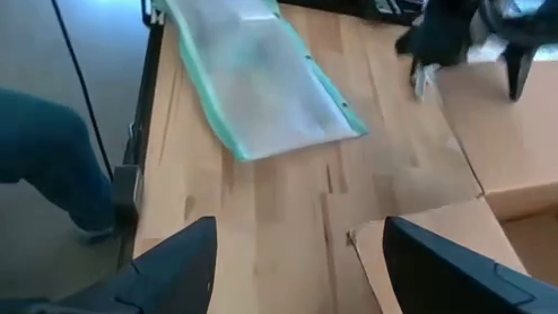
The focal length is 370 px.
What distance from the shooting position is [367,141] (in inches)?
22.36

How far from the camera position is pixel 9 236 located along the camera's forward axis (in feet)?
3.406

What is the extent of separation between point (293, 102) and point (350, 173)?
133mm

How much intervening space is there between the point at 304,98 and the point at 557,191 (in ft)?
1.103

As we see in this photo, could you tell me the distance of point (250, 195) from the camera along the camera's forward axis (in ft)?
1.542

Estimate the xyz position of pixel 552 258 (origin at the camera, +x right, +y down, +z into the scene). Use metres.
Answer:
(0.394, 0.146, 0.525)

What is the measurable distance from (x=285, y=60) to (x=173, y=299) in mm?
538

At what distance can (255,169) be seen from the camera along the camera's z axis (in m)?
0.492

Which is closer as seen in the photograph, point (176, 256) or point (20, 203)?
point (176, 256)

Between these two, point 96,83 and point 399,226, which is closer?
point 399,226

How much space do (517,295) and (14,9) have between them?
6.129 ft

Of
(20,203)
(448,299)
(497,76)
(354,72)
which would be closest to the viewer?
(448,299)

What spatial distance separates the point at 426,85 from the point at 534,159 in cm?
31.1

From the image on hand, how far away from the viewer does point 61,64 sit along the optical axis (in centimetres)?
137.4

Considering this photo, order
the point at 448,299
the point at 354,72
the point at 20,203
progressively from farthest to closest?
the point at 20,203 → the point at 354,72 → the point at 448,299

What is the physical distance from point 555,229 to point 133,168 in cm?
60.3

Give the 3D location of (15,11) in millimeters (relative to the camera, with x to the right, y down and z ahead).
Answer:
(-1048, -576, 1441)

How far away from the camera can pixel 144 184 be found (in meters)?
0.441

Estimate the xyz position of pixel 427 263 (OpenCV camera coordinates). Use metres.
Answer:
(0.033, 0.024, 0.082)

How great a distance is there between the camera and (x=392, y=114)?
612 mm

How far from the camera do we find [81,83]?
135.1 centimetres

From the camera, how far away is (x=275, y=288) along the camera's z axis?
416 millimetres

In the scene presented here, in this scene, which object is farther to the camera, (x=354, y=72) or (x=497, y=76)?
(x=354, y=72)
